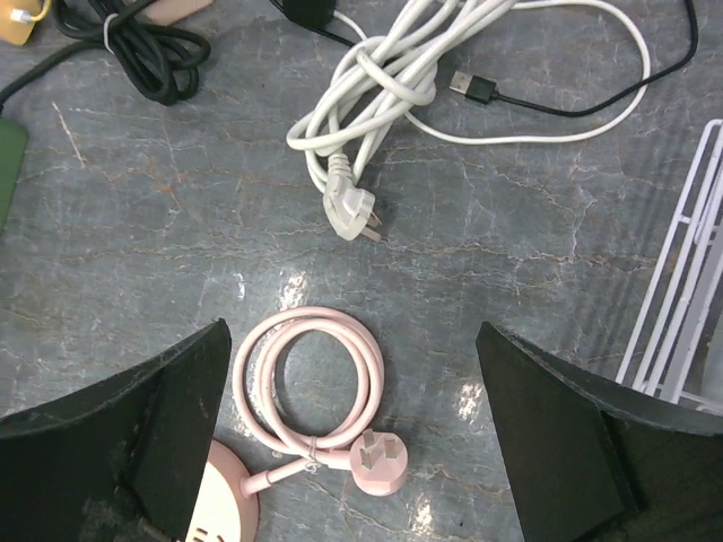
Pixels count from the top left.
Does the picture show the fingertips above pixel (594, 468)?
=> Yes.
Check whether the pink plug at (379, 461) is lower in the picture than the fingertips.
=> Yes.
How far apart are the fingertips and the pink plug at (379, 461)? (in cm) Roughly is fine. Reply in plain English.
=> The Euclidean distance from the gripper fingertips to the pink plug at (379, 461) is 16 centimetres.
